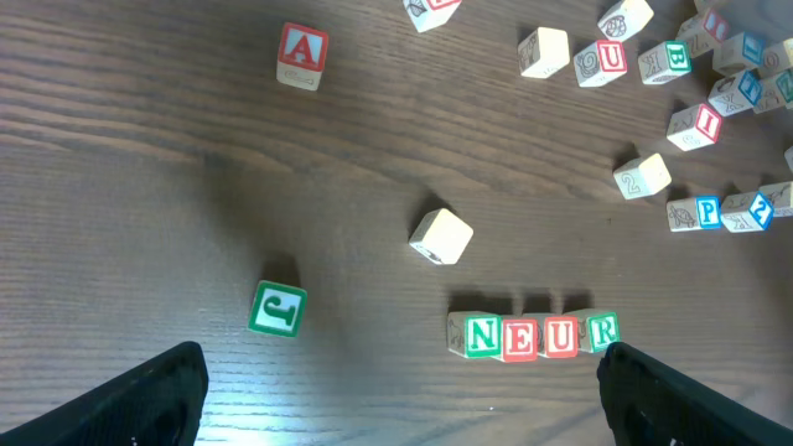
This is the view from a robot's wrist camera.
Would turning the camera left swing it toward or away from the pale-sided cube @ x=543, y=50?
away from
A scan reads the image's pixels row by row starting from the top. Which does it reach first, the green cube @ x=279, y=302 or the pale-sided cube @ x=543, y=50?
the pale-sided cube
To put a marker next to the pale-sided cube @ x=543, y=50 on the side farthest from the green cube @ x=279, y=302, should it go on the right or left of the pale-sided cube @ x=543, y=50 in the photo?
right
